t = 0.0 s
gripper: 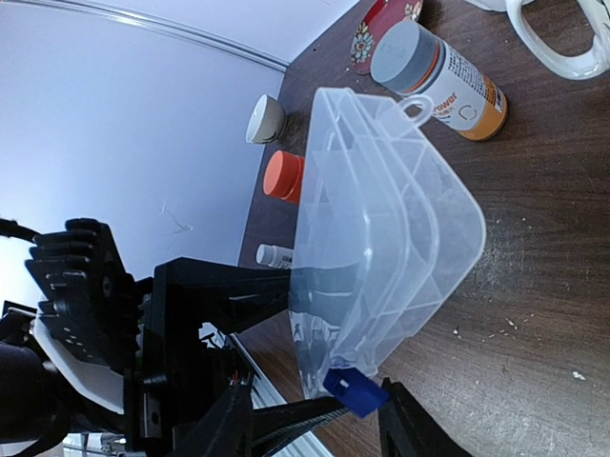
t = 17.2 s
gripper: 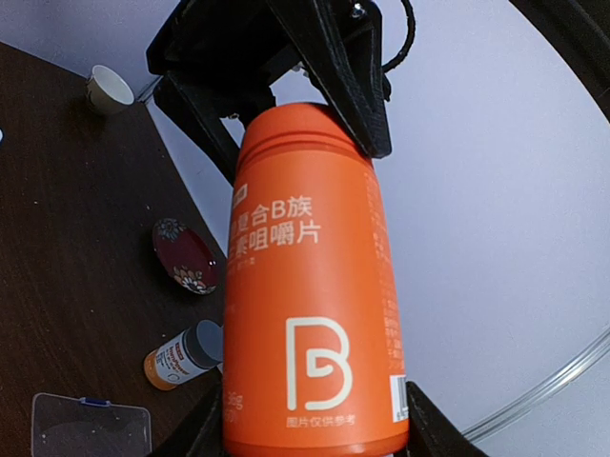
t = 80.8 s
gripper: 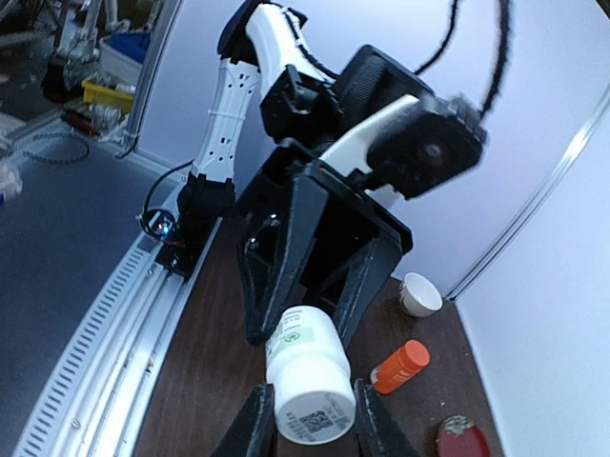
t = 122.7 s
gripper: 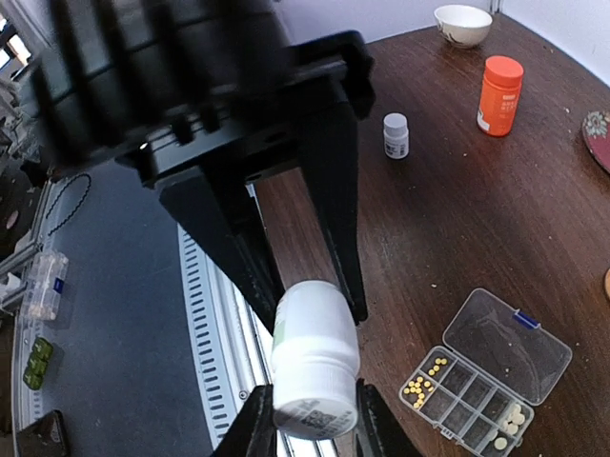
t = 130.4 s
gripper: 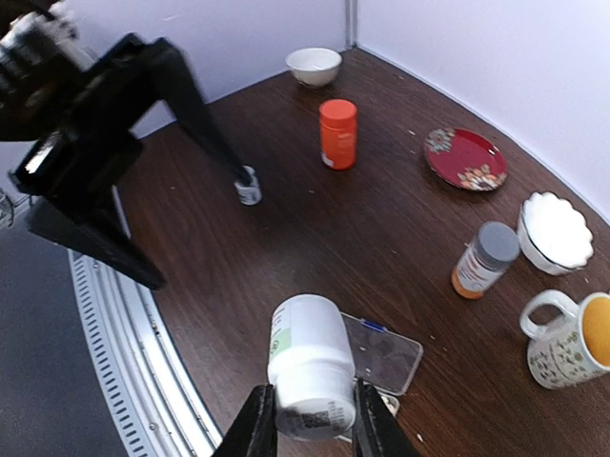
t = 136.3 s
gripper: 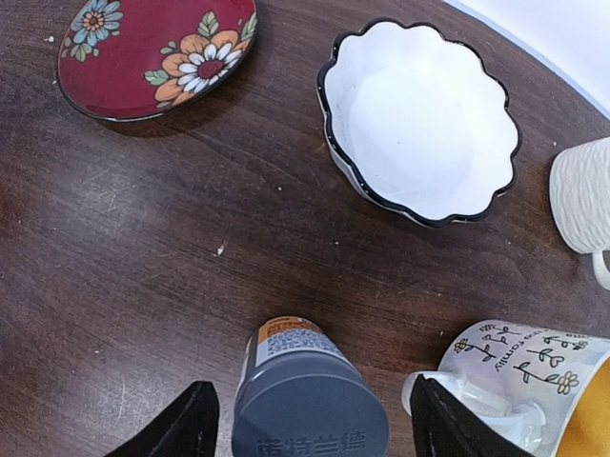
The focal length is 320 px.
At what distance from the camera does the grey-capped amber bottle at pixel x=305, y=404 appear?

approx. 86 millimeters

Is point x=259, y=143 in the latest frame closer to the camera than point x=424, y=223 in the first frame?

no

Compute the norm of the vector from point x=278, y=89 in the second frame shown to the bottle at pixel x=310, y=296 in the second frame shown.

approx. 728 millimeters

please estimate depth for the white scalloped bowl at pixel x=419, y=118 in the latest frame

approx. 209 millimeters

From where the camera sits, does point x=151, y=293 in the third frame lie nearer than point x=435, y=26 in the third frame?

yes

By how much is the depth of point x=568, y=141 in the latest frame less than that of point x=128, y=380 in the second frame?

53 millimeters

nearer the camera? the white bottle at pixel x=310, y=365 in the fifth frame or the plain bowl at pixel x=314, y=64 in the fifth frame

the white bottle

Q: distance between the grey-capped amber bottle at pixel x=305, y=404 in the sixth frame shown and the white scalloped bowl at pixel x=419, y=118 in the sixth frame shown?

approx. 194 millimeters

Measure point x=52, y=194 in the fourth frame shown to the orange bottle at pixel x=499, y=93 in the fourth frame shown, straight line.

approx. 940 millimeters

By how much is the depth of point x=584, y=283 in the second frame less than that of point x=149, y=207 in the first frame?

194 millimeters

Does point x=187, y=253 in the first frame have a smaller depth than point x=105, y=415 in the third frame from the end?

no

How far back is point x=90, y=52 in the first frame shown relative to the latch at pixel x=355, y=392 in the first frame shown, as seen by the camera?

approx. 554 millimeters

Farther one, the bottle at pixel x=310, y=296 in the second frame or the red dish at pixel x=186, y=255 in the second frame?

the red dish

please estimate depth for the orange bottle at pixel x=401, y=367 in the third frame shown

approx. 476 millimeters

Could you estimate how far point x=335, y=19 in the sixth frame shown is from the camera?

approx. 225 millimeters

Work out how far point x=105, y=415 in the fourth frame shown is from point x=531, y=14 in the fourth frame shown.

approx. 1129 millimeters

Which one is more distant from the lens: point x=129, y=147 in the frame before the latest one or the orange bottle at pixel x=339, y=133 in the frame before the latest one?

the orange bottle at pixel x=339, y=133 in the frame before the latest one

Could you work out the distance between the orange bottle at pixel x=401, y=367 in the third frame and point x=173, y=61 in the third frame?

approx. 748 millimeters

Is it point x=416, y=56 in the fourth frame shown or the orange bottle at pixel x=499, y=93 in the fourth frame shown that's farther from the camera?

point x=416, y=56 in the fourth frame shown

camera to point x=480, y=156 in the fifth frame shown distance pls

approx. 523 millimeters

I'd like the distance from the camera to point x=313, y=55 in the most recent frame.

approx. 218 millimeters

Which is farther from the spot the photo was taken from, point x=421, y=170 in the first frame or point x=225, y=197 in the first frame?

point x=225, y=197 in the first frame

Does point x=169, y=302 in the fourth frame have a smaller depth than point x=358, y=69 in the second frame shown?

no

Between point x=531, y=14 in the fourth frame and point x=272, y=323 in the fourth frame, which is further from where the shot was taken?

point x=531, y=14 in the fourth frame

